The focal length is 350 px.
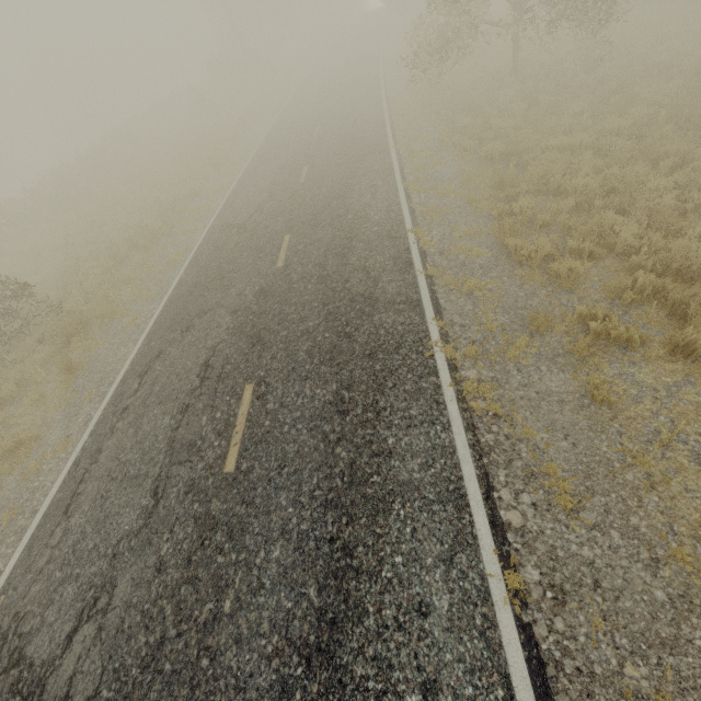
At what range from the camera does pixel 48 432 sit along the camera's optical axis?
308 inches

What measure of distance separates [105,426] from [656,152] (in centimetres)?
1468

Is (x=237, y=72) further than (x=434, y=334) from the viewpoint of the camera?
Yes

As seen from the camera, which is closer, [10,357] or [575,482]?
[575,482]

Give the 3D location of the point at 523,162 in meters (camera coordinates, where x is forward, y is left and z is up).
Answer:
(10.55, -5.19, 5.65)

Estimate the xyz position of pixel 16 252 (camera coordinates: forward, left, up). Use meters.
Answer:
(17.61, 16.76, 4.93)

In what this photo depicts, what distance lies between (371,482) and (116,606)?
3.73 meters

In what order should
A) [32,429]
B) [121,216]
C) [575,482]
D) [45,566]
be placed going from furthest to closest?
1. [121,216]
2. [32,429]
3. [45,566]
4. [575,482]

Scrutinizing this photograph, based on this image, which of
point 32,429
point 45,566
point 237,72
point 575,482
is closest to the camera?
point 575,482

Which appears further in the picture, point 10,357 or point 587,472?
point 10,357

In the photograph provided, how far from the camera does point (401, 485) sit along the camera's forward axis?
15.8ft

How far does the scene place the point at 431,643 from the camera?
12.0 ft

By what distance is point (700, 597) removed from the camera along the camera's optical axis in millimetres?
3537

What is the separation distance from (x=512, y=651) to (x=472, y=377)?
357cm

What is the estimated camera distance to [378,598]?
4.01m

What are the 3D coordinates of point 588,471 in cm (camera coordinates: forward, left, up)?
(456, -310, -158)

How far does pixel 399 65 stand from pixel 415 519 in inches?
1220

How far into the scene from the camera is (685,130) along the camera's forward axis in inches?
374

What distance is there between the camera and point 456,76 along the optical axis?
1884 cm

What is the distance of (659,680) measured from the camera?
3.24 meters

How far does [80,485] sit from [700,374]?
10213mm
